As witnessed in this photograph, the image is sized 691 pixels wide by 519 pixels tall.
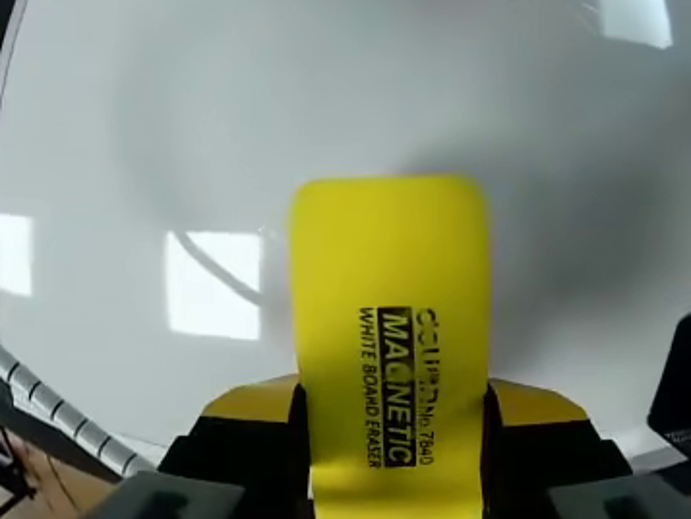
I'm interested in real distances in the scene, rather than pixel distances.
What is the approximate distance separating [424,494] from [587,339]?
0.431 ft

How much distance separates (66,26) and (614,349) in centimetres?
37.5

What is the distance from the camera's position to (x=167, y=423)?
206mm

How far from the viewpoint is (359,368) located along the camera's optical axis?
9.6 cm

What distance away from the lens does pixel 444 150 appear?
0.173 m

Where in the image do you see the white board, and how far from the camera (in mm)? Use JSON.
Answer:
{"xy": [405, 24], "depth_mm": 167}

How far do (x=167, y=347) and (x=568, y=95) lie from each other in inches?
9.43

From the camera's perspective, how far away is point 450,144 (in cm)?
17.3

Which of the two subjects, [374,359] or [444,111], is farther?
[444,111]

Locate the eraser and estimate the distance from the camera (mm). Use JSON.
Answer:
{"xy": [390, 349], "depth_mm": 95}

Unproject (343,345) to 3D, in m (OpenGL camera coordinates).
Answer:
(-0.001, -0.021, -0.096)

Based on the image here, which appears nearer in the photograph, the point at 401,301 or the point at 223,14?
the point at 401,301

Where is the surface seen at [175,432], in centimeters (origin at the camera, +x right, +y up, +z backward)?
(-10.0, -10.2, -20.7)

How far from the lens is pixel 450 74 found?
0.168m

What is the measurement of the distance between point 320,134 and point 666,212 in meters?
0.183

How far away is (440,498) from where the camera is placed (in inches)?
3.73

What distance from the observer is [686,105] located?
0.508ft

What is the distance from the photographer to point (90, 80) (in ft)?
0.612

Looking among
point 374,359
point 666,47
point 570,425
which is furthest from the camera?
point 666,47
